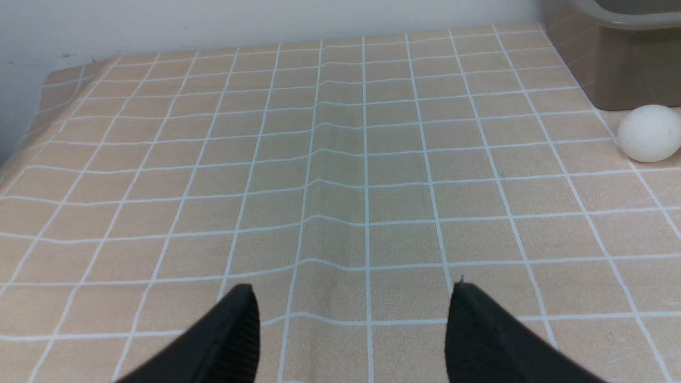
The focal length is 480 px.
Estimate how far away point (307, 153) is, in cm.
39.5
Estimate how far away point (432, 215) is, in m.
0.331
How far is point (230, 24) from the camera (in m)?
0.555
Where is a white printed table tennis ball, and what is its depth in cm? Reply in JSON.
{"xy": [649, 133], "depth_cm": 32.8}
